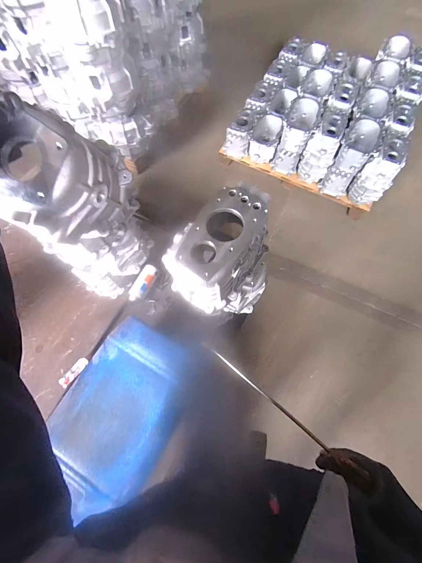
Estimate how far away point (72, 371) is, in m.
0.878
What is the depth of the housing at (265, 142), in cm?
158.9
